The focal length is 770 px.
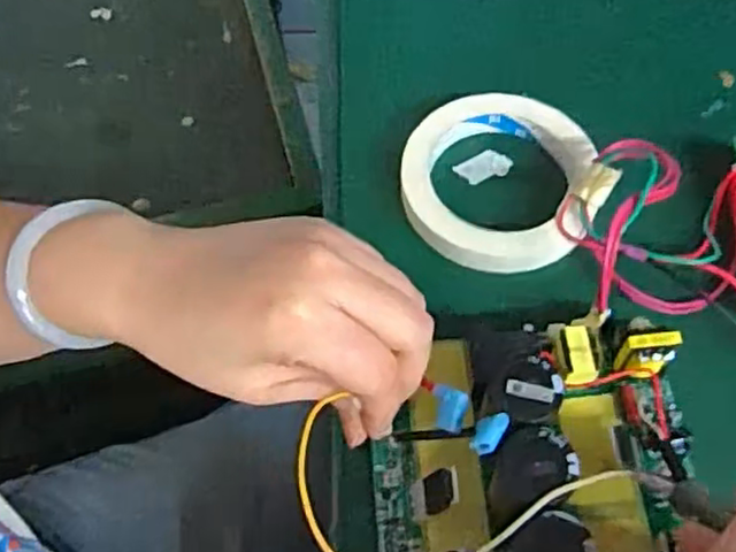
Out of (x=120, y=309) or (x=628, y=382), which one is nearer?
(x=120, y=309)

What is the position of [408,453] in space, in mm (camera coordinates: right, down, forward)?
(19, 78, 341)

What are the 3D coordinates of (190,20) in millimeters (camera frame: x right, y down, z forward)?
(-146, -213, 651)

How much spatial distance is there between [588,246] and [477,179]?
0.07m

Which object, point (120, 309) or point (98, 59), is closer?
point (120, 309)

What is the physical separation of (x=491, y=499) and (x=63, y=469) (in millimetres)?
363

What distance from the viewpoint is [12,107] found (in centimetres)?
61.0

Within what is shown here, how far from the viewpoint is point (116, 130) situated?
599 millimetres

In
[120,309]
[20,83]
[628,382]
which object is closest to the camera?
[120,309]

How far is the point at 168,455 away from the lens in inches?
22.22

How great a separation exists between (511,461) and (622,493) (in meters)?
0.07

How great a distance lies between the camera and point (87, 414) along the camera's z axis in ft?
2.38

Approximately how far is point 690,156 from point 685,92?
0.321 ft

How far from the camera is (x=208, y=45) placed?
640mm

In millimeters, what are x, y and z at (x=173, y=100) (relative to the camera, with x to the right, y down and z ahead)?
(-151, -138, 614)

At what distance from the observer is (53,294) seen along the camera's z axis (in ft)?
1.04

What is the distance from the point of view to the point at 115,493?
1.725 feet

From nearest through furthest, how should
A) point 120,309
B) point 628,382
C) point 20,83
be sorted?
point 120,309 < point 628,382 < point 20,83

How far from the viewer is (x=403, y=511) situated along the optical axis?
32.9cm

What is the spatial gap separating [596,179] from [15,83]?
47.0cm

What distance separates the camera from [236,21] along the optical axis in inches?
25.42
